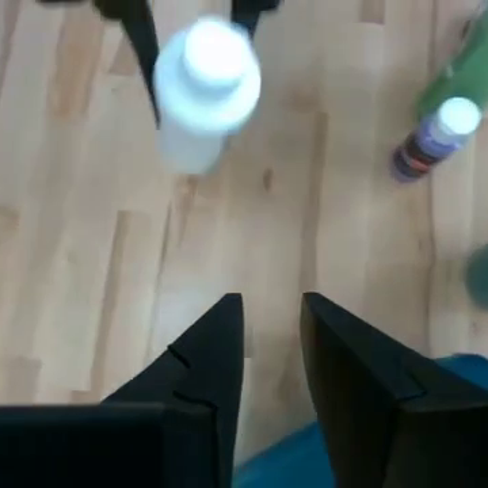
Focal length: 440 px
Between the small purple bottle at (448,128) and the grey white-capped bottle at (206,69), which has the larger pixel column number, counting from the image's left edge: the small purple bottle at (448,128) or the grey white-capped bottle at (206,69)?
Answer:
the small purple bottle
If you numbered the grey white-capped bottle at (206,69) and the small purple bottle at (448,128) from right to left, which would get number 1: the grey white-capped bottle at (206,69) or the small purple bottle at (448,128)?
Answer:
the small purple bottle
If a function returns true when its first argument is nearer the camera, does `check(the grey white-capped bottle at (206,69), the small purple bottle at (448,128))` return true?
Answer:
yes
